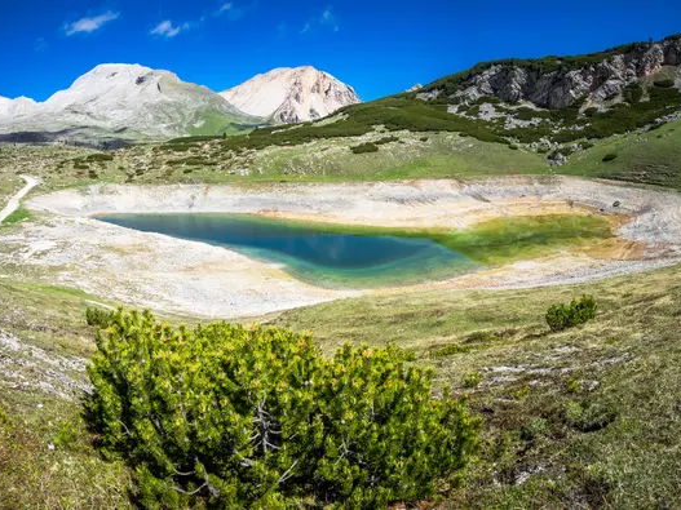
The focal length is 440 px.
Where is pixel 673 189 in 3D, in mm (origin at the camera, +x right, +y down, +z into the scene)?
(51279, -10120, 66133)

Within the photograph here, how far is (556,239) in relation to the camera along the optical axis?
57.3 m

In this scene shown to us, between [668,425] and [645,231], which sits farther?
[645,231]

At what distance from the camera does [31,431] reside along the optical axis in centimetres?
908

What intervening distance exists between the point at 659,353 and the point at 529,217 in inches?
2479

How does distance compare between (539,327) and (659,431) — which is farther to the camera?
(539,327)

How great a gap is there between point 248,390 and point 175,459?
78.1 inches

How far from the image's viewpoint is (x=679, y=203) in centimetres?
6082

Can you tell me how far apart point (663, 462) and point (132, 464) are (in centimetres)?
1043

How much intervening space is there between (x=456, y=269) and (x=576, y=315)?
87.8ft

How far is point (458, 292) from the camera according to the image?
34.8 meters

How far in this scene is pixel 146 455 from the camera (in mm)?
8937

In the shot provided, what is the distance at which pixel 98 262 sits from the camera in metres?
45.2

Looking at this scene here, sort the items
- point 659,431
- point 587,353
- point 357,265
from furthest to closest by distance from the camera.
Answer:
point 357,265
point 587,353
point 659,431

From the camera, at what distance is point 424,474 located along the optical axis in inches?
352

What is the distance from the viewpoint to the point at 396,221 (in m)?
73.6

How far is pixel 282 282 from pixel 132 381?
35518mm

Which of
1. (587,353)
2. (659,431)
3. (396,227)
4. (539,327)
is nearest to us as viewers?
(659,431)

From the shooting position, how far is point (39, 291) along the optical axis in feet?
102

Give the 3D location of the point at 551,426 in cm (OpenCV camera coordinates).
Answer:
(551, 449, 1130)

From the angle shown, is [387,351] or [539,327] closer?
[387,351]

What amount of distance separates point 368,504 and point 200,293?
3379 centimetres

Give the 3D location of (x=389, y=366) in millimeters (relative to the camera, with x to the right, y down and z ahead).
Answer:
(1083, 2446, 9582)
